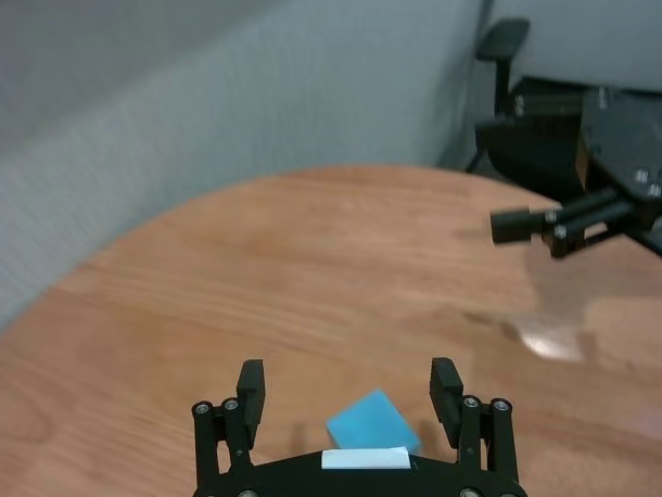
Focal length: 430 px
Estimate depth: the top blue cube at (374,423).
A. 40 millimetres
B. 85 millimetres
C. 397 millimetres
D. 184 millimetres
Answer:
D
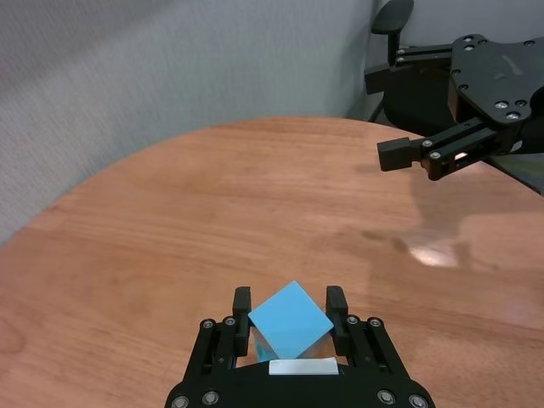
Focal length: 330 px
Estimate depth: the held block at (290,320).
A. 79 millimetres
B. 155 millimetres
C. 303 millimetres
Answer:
B
